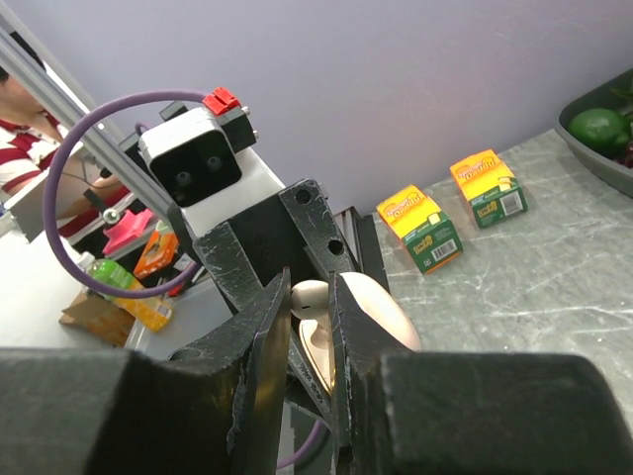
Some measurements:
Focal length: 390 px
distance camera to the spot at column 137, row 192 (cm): 71.5
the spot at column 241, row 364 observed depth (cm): 7.0
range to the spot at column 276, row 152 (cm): 71.4
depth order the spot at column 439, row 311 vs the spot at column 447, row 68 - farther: spot at column 447, row 68
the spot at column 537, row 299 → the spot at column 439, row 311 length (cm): 11.8
